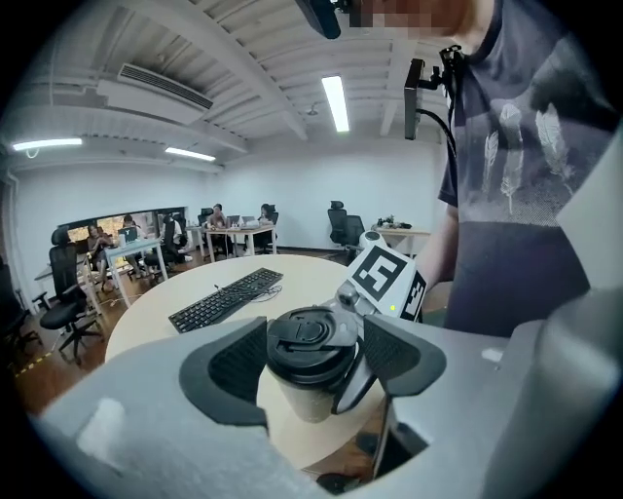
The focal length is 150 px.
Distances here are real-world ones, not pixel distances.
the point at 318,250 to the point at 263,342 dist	11 ft.
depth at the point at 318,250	11 ft.
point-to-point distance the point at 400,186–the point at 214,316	11 ft.
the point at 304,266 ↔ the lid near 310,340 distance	2 ft.
